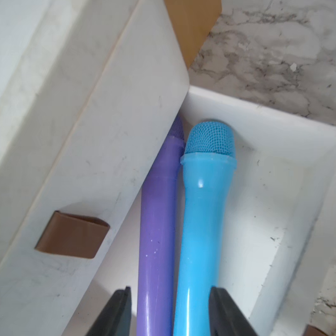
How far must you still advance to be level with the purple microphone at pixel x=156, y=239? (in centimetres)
Roughly 8.6 centimetres.

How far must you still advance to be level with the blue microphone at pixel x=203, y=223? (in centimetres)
Roughly 8.0 centimetres.

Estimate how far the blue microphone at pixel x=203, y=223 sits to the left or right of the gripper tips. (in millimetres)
Just about 32 millimetres right.

